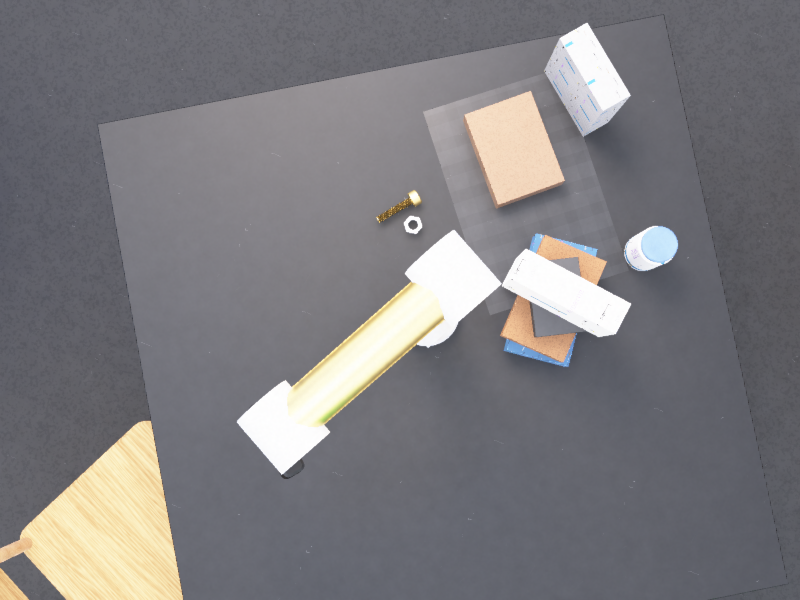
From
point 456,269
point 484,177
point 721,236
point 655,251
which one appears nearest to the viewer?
point 456,269

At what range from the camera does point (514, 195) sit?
2.098m

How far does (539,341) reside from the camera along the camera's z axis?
202.8 cm

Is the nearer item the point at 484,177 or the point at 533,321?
the point at 533,321

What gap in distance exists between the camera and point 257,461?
6.929ft

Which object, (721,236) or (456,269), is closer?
(456,269)

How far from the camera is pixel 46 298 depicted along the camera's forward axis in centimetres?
296.0

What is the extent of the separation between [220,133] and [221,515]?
0.755 meters

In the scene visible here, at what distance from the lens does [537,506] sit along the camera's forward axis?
210.7 centimetres

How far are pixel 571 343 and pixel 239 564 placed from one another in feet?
2.532

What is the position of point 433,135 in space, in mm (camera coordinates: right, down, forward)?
(67, -329, 2155)

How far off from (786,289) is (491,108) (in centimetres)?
127.6

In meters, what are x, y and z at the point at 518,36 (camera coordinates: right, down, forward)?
(0.331, -0.736, 3.010)

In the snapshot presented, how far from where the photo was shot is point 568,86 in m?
2.063

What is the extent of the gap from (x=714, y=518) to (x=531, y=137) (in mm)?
825

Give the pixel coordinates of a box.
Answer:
[513, 149]

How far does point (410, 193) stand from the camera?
212.2 centimetres

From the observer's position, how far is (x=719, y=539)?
2.103 meters
